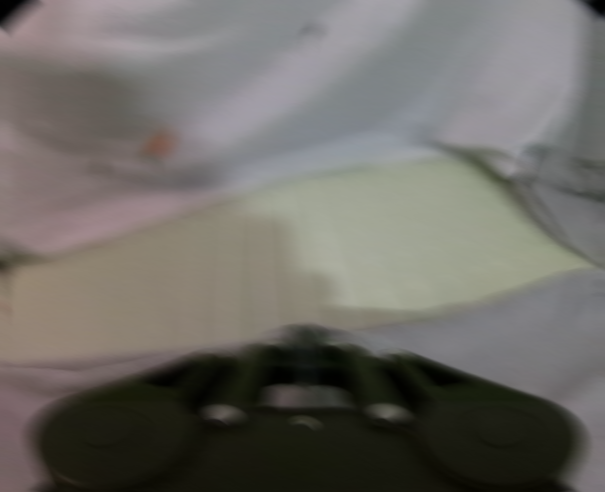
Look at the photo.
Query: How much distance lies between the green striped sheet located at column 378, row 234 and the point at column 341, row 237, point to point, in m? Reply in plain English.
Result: Taking depth into account, the green striped sheet located at column 378, row 234 and the point at column 341, row 237 are 0.044 meters apart.
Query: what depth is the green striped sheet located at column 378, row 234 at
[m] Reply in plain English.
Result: The green striped sheet located at column 378, row 234 lies at roughly 0.320 meters from the camera.
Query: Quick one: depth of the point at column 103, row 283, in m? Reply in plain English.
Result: Seen from the camera, the point at column 103, row 283 lies at a depth of 0.295 meters.
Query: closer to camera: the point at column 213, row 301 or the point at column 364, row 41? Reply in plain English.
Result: Of the point at column 364, row 41 and the point at column 213, row 301, the one nearer the lens is the point at column 213, row 301.
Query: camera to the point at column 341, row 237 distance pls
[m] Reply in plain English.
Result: The depth of the point at column 341, row 237 is 0.320 meters.
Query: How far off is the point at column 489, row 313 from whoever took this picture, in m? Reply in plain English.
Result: The point at column 489, row 313 appears at a camera distance of 0.225 meters.
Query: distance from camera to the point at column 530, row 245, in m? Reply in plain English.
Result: The image puts the point at column 530, row 245 at a depth of 0.285 meters.
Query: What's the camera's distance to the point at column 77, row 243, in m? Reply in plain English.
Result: The point at column 77, row 243 appears at a camera distance of 0.369 meters.
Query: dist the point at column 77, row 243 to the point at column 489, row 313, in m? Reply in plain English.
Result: Going straight from the point at column 77, row 243 to the point at column 489, row 313 covers 0.602 meters.
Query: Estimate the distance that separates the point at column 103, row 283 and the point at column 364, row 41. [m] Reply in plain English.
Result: The actual distance between the point at column 103, row 283 and the point at column 364, row 41 is close to 0.501 meters.
